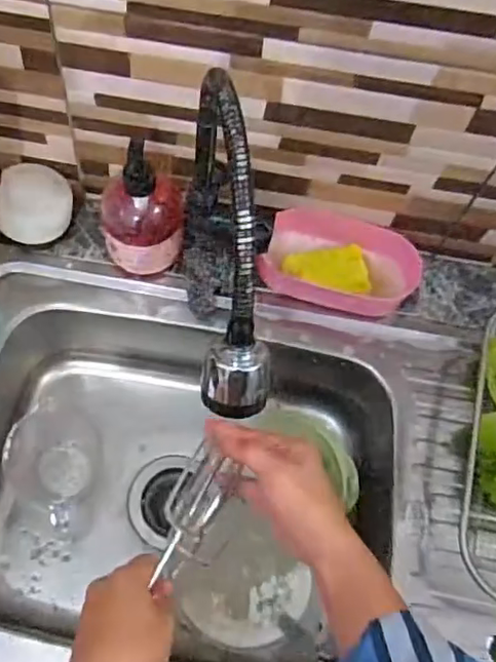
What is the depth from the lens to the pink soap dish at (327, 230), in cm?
65.8
